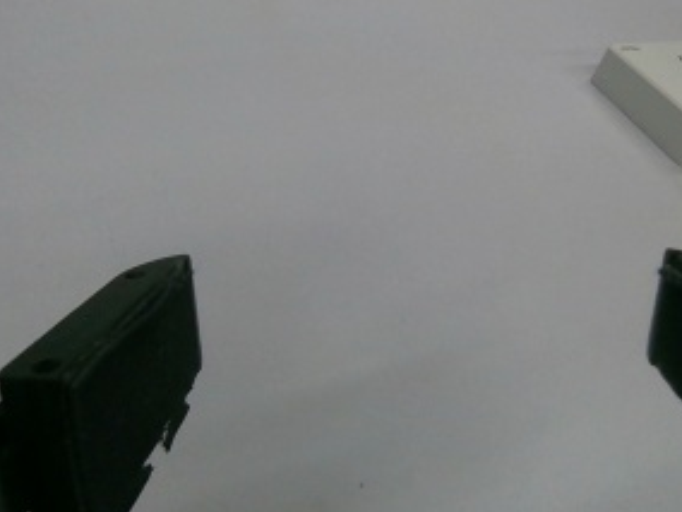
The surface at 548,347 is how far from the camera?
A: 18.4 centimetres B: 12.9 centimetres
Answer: A
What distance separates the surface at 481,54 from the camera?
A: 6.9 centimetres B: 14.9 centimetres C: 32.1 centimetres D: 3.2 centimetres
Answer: C
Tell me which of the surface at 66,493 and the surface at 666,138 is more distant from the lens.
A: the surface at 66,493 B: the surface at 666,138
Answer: B
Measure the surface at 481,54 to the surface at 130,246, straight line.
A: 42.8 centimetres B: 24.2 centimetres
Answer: B
